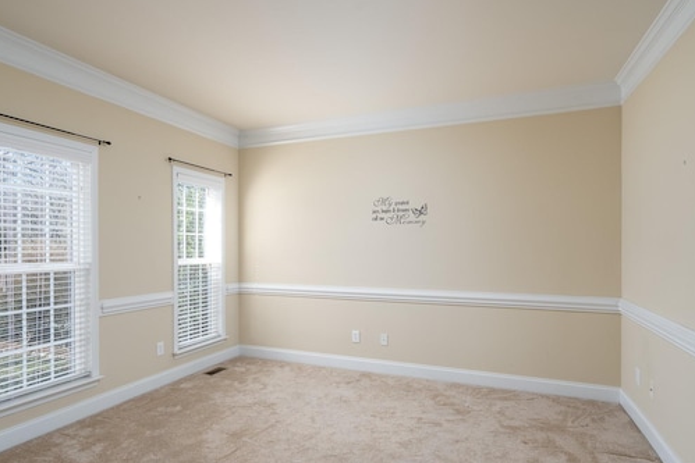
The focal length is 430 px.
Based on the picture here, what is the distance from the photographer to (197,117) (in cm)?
458

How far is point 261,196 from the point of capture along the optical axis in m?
5.29

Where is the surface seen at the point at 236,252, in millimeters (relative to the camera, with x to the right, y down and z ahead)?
(-1410, 268, 5330)

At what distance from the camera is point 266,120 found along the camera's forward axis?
192 inches

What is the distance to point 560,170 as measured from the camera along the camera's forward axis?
4110 mm

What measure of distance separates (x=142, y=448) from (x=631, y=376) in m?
3.78

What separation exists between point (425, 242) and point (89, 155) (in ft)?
10.6

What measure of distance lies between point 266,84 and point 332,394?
9.46 ft

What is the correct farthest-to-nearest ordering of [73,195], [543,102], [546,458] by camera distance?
[543,102] > [73,195] > [546,458]

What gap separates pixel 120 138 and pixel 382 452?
11.0 ft

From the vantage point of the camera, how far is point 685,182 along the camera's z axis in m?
2.57

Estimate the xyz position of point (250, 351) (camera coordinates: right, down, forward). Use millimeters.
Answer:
(-1228, 1505, 5266)

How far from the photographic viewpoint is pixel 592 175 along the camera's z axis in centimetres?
401

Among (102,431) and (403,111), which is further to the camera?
(403,111)

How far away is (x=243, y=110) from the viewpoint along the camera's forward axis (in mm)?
4519

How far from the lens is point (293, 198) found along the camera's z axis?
5.13 m

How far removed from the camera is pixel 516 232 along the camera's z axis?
13.9ft

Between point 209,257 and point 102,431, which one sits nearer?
point 102,431

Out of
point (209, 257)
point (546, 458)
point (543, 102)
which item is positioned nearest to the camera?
point (546, 458)

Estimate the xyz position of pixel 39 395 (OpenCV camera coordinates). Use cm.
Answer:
(-223, 119, 296)

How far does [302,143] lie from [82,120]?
7.70 feet

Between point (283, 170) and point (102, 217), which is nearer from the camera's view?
point (102, 217)

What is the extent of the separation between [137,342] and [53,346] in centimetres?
78
